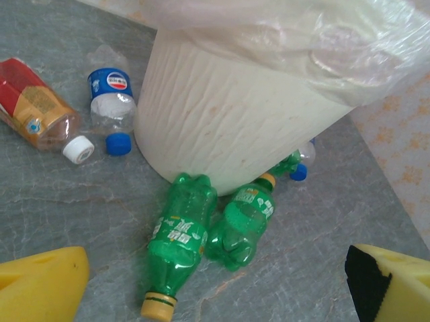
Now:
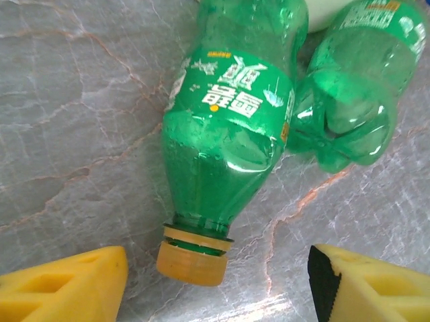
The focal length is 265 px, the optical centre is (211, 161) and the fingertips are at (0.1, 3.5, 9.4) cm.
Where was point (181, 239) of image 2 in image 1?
[154, 296]
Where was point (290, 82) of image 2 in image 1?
[204, 228]
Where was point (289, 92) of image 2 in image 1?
[203, 232]
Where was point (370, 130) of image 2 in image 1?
[242, 249]
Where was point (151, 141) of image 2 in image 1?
[140, 252]
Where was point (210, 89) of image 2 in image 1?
[170, 232]
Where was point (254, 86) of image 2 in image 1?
[188, 231]
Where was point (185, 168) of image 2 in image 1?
[157, 265]
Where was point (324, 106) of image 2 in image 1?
[222, 237]
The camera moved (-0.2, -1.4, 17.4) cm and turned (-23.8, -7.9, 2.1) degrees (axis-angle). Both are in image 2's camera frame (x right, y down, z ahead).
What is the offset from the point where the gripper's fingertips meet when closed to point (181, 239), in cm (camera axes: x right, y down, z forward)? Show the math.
In image 1: (154, 296)
Lens distortion: small
Without the rotation = (154, 296) rotated by (23.8, 7.9, -2.1) degrees = (198, 176)
Disparity in y = 176 - 239 = -63 px
Pixels from centre = 176 - 161 = 15 px
Depth = (focal length * move down - pixels from centre * move ahead) / disparity = (265 * (-1.4) - 15 * 17.4) / (-63) = (-371 - 261) / (-63) = -632 / (-63) = 10.0 cm
Right of the camera = (x - centre x) * depth / focal length = (181 - 211) * 10.0 / 265 = -1.1 cm
Down from the camera = (y - centre y) * depth / focal length = (239 - 161) * 10.0 / 265 = 2.9 cm
Offset = (right, down, depth) - fingertips = (-1.1, 2.9, 10.0) - (0.1, 3.5, 9.4) = (-1.2, -0.6, 0.6) cm
Is that point where the fingertips would close? maybe
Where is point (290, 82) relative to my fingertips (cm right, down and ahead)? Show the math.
In image 1: (204, 228)
Lens distortion: small
Without the rotation = (204, 228) rotated by (23.8, 7.9, -2.1) degrees = (241, 116)
Disparity in x = 241 - 290 = -49 px
Pixels from centre = 241 - 211 = 30 px
Depth = (focal length * move right - pixels from centre * move ahead) / disparity = (265 * (-0.2) - 30 * 17.4) / (-49) = (-53 - 522) / (-49) = -575 / (-49) = 11.7 cm
Right of the camera = (x - centre x) * depth / focal length = (290 - 211) * 11.7 / 265 = 3.5 cm
Down from the camera = (y - centre y) * depth / focal length = (82 - 161) * 11.7 / 265 = -3.5 cm
Offset = (right, down, depth) - fingertips = (3.5, -3.5, 11.7) - (0.1, 3.5, 9.4) = (3.4, -7.0, 2.3) cm
Is that point where the fingertips would close? no
